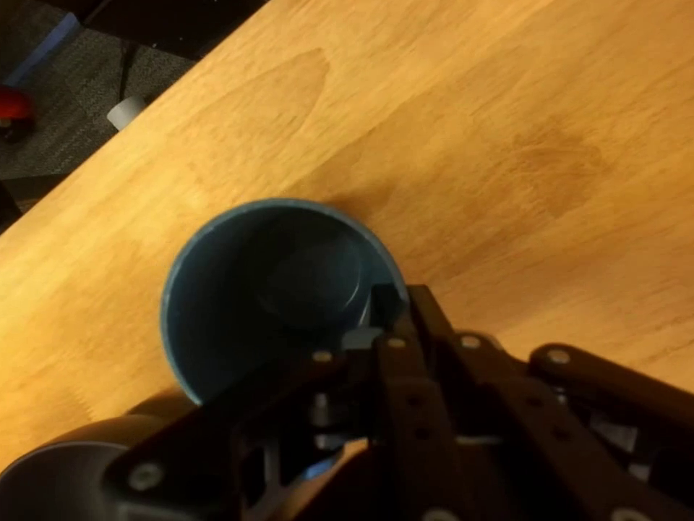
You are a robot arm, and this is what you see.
The point at (571, 302) is at a depth of 241 millimetres.
In camera coordinates, the point at (657, 417) has a depth of 105 millimetres.
In this image, the depth of the point at (169, 294) is roughly 159 millimetres.
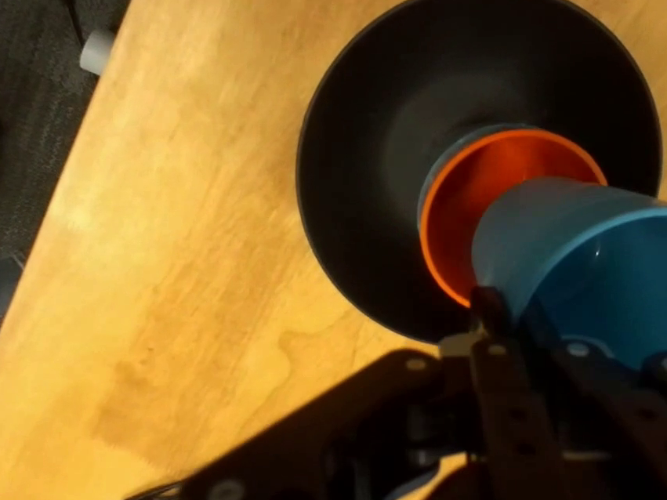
The point at (654, 422) is at a depth of 89 millimetres.
In camera coordinates, the point at (164, 280) has a depth of 367 millimetres.
In this image, the depth of the point at (439, 215) is roughly 247 millimetres.
